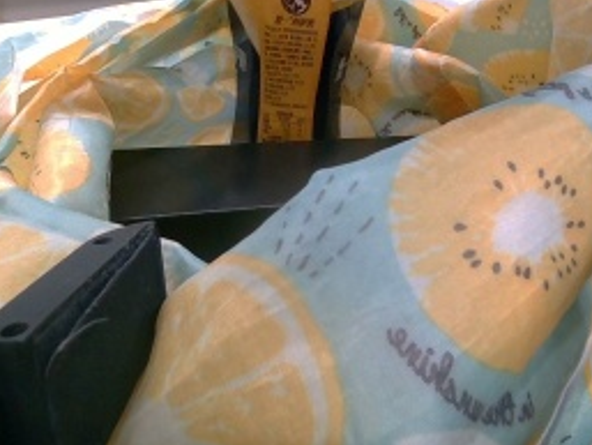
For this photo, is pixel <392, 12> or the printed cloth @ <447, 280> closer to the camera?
the printed cloth @ <447, 280>
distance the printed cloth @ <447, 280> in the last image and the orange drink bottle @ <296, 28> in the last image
14.4 centimeters
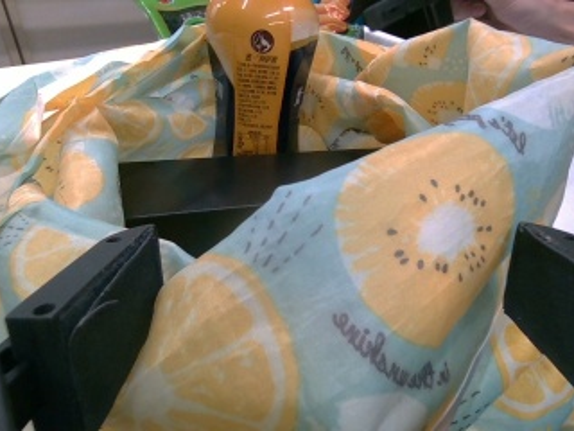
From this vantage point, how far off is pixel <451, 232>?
7.9 centimeters
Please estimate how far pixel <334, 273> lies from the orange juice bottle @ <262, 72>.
14.0 centimeters
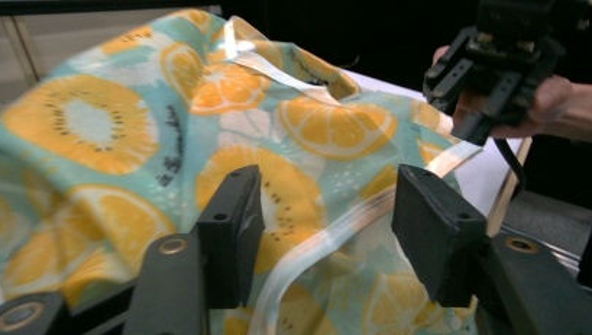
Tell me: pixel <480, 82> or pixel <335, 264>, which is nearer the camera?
pixel <335, 264>
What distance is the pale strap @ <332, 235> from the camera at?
11.1 centimeters
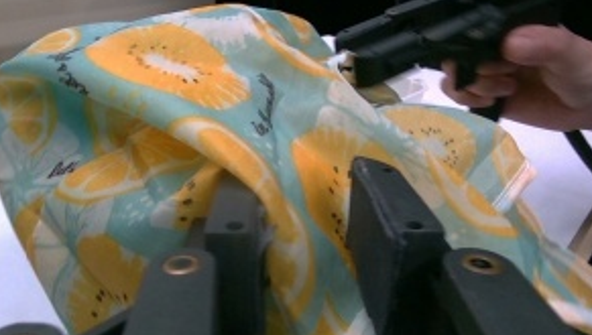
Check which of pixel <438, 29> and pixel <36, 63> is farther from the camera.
pixel <438, 29>
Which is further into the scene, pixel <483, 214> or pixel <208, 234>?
pixel <483, 214>
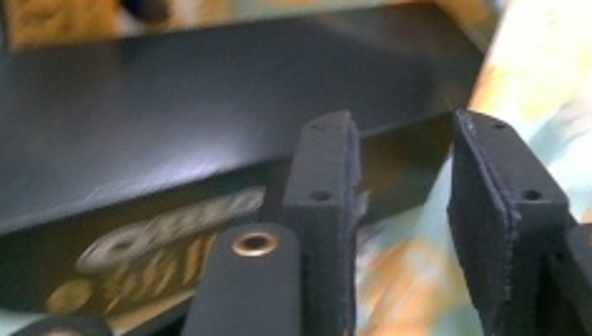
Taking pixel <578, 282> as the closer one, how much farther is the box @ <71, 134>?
6.9 centimeters
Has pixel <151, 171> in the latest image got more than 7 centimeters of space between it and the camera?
yes
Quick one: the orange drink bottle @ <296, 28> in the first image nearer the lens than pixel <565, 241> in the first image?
no
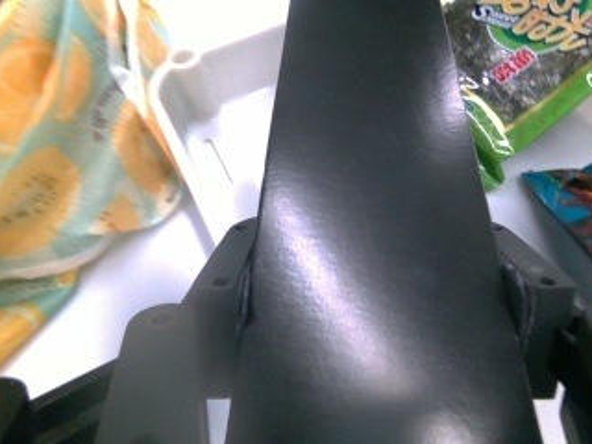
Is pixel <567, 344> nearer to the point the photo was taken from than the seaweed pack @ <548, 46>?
yes
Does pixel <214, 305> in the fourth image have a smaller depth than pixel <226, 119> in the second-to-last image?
yes
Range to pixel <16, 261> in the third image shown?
9.3 centimeters
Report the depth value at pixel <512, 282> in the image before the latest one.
7.6 centimeters
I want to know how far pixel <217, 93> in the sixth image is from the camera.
22.5 centimeters
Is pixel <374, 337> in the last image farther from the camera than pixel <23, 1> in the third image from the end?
no
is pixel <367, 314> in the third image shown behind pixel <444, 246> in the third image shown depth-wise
yes
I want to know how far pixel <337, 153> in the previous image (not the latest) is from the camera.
8.8 centimeters
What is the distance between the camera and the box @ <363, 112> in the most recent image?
9.8 centimeters
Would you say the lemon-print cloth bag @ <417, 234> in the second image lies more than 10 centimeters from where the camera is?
no
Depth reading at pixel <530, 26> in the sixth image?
18.5 centimeters
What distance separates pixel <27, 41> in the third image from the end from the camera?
134.2 centimeters
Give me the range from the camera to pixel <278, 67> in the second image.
18.5 centimeters
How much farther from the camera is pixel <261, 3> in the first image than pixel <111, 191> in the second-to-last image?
5.9 centimeters
